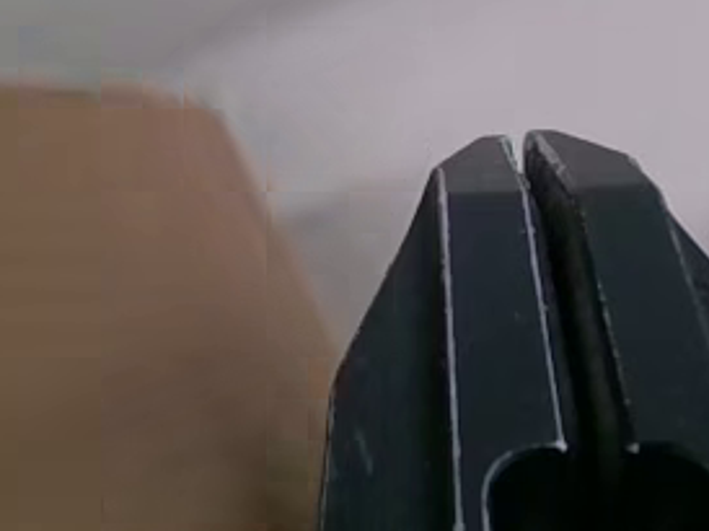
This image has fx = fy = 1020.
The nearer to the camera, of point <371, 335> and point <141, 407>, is point <371, 335>.
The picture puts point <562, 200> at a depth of 7.5 centimeters.
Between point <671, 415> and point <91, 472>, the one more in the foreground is point <671, 415>.
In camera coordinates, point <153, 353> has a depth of 10.1 centimeters.
